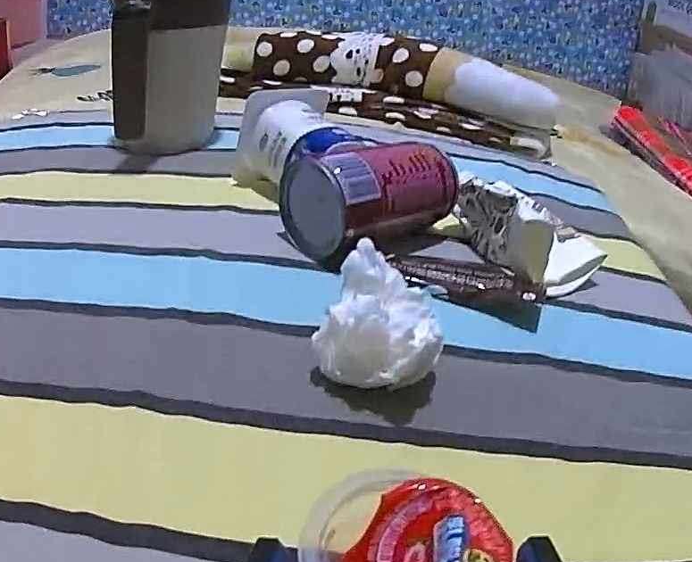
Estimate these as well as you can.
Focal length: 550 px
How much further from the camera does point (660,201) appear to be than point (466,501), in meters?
Roughly 0.605 m
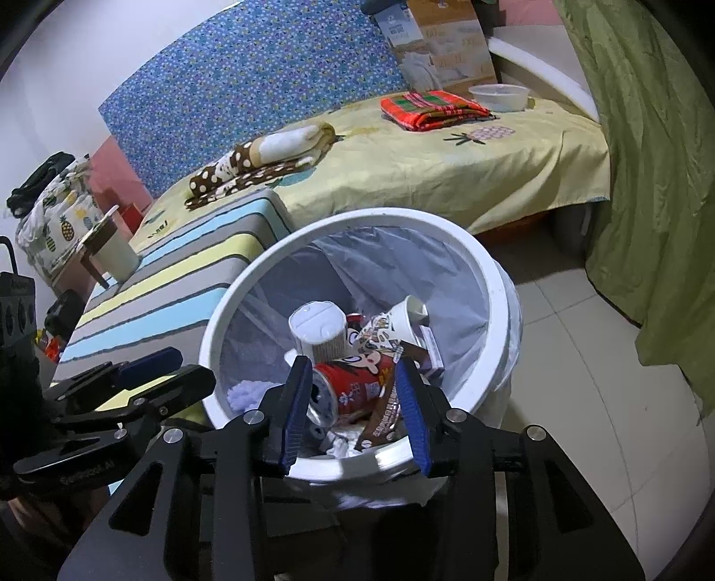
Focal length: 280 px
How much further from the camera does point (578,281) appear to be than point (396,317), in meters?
Roughly 0.417 m
